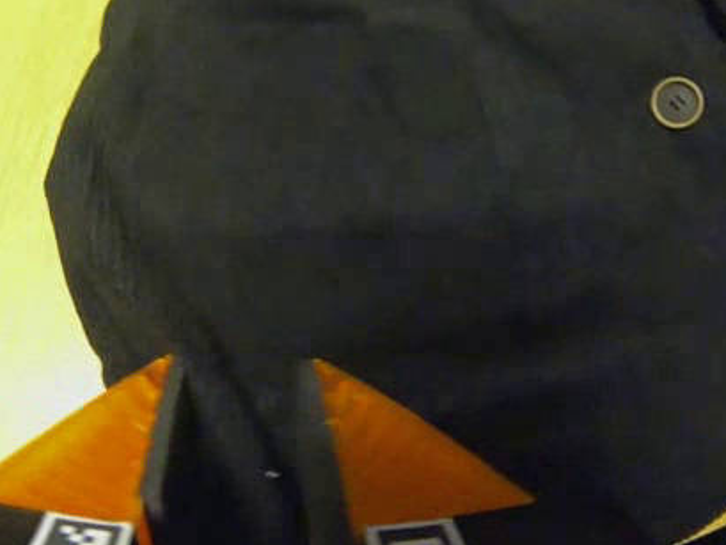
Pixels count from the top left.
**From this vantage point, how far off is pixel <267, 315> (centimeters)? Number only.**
13.2

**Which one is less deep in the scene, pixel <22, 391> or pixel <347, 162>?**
pixel <22, 391>

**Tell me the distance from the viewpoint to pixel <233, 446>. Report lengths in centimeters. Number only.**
11.9

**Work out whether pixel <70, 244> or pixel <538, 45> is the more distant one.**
pixel <538, 45>

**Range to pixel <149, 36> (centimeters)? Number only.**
15.2

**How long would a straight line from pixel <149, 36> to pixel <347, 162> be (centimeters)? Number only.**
8.0

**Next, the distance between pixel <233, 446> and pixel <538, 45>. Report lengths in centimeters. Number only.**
16.7

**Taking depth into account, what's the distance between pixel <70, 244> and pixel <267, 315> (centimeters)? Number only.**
5.6

